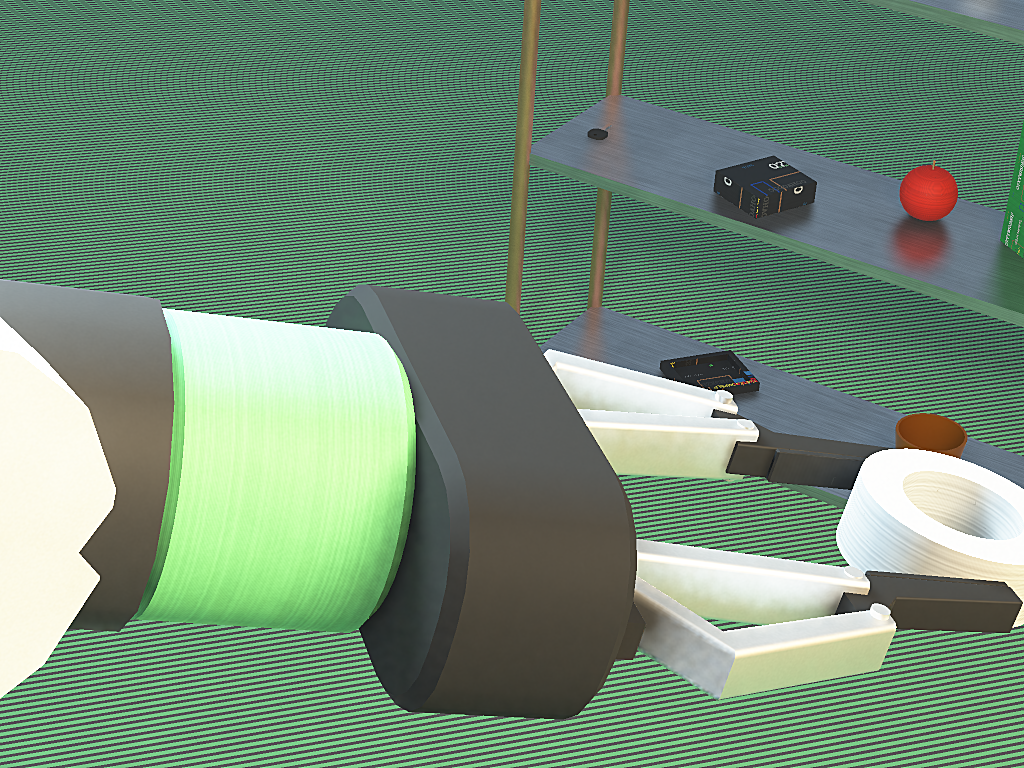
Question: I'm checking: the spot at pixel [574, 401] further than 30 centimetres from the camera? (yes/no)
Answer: Yes

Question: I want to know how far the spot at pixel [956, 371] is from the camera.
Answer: 273 centimetres

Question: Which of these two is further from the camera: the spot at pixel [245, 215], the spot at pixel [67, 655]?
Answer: The spot at pixel [245, 215]

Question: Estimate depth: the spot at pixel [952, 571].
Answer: 53 centimetres

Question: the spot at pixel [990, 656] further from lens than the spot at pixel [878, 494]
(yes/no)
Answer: Yes

